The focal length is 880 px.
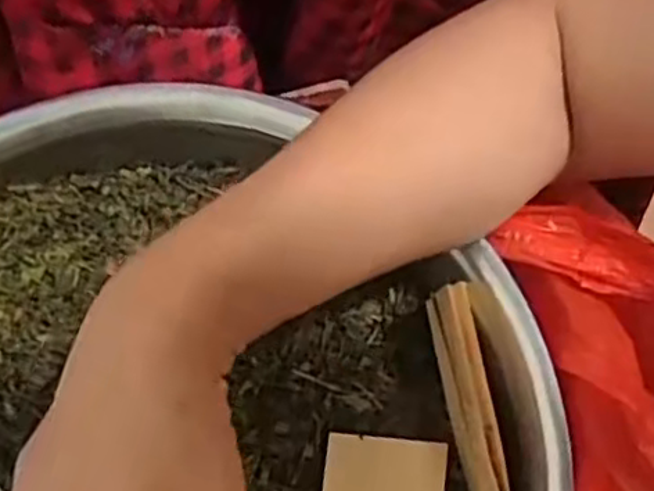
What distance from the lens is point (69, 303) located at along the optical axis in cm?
38.4

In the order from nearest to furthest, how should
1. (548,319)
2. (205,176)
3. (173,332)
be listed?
(173,332) → (548,319) → (205,176)

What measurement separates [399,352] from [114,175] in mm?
161

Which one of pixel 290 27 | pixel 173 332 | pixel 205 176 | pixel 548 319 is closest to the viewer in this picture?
pixel 173 332

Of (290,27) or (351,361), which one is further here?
(290,27)

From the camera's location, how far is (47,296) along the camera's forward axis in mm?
385

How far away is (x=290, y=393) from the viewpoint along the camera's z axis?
38.2cm

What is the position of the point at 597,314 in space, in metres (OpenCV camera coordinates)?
(0.112, 0.029, 0.355)

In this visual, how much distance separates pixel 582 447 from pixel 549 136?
12.0cm

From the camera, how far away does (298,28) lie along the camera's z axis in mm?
474

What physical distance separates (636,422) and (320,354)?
137mm

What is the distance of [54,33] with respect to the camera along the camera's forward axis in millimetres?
425

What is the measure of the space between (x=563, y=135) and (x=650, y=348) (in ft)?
0.33

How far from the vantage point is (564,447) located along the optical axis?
332 mm

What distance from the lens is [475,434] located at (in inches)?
13.68

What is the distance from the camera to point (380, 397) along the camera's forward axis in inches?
15.09

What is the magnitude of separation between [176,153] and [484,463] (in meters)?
0.20

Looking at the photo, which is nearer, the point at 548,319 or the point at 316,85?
the point at 548,319

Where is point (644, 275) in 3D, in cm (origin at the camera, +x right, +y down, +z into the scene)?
(13.1, 1.3, 35.2)

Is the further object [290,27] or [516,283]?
[290,27]

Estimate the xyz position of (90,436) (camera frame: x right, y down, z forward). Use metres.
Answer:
(-0.067, 0.054, 0.251)

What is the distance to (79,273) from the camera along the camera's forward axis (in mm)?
394

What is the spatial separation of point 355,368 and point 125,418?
0.493 feet
